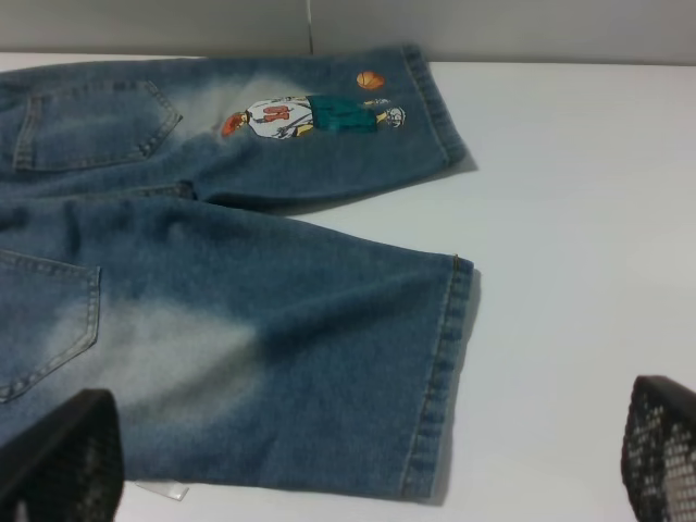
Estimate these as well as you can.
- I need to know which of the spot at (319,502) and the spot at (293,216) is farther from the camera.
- Of the pair the spot at (319,502) and the spot at (293,216), the one farther out is the spot at (293,216).
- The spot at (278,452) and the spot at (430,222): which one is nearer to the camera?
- Between the spot at (278,452) and the spot at (430,222), the one that comes first in depth is the spot at (278,452).
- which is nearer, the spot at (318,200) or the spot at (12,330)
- Comparing the spot at (318,200) with the spot at (12,330), the nearer to the camera is the spot at (12,330).
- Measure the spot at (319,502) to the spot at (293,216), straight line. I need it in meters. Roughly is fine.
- The estimated distance from the spot at (293,216) to the spot at (319,502) is 0.23 m.
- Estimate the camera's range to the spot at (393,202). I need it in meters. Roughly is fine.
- Measured from the camera, the spot at (393,202) is 0.53 m away.
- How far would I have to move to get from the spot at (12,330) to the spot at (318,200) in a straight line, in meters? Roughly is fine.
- The distance from the spot at (12,330) to the spot at (318,200) is 0.24 m.
